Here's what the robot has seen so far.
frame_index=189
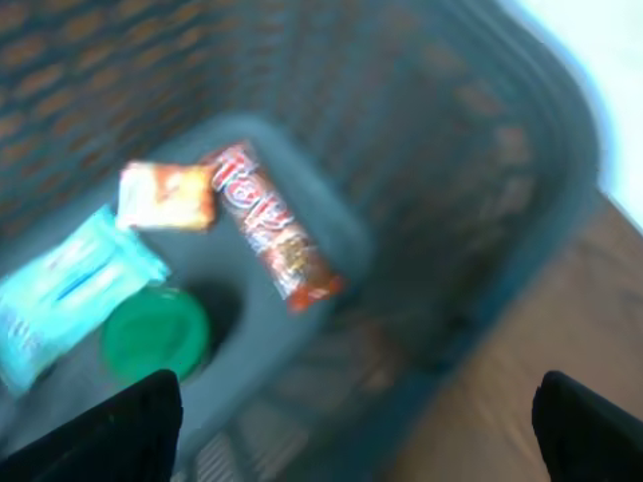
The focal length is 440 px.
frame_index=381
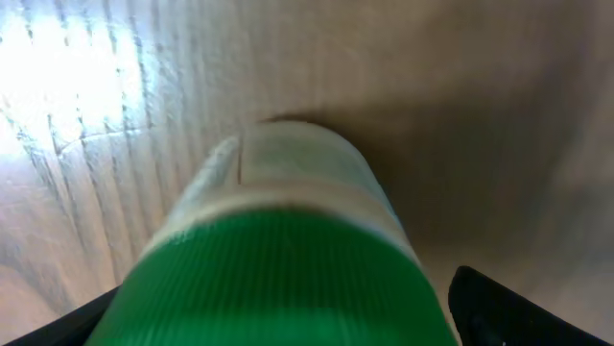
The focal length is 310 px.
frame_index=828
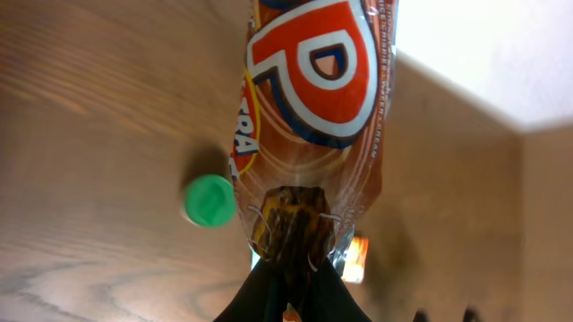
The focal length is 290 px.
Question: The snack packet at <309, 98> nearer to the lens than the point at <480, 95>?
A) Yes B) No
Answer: A

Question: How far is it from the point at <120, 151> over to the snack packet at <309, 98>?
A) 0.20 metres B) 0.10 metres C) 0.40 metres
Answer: C

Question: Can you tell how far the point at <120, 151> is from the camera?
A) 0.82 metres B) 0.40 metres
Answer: B

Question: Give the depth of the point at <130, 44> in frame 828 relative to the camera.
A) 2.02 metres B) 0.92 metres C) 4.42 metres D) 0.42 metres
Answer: D

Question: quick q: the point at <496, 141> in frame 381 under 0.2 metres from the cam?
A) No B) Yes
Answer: B

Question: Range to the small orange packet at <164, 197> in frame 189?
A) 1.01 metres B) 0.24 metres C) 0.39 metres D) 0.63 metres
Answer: C

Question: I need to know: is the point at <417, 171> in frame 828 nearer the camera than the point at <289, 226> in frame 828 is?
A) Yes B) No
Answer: B

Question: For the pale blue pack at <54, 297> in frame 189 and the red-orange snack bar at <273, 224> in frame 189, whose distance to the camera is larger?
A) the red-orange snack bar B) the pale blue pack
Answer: A

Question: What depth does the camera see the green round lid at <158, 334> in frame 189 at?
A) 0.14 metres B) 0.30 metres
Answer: B

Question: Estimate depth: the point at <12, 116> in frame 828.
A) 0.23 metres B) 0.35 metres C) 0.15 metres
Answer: B

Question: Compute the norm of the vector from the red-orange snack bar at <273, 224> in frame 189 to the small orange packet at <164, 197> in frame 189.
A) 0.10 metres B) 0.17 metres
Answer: A

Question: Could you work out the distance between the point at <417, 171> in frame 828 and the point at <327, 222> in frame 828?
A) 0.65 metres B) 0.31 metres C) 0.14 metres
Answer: A

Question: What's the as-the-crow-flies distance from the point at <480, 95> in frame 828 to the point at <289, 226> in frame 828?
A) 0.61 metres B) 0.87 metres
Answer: B

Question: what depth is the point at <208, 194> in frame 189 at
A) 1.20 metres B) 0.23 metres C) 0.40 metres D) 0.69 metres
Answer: C

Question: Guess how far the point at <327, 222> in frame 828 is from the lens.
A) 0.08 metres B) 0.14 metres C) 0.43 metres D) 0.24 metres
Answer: A

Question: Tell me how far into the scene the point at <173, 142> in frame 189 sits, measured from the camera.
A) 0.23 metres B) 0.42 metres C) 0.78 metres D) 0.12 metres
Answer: B

